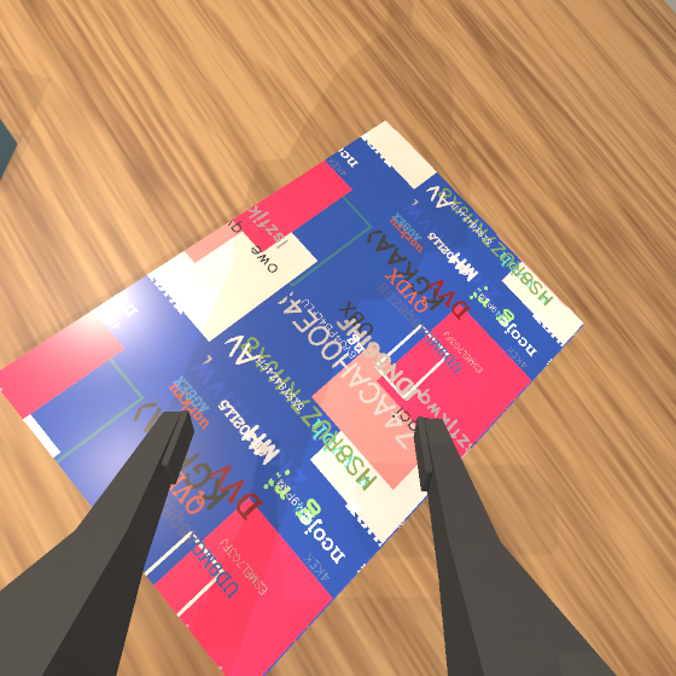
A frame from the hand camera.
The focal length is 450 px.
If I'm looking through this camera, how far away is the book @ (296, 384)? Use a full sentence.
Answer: The book @ (296, 384) sits 21.2 centimeters from the camera.
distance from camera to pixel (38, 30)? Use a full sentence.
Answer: The depth at pixel (38, 30) is 25.3 centimeters.
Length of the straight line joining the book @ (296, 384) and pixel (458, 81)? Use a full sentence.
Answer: Pixel (458, 81) lies at a distance from the book @ (296, 384) of about 23.8 centimeters.
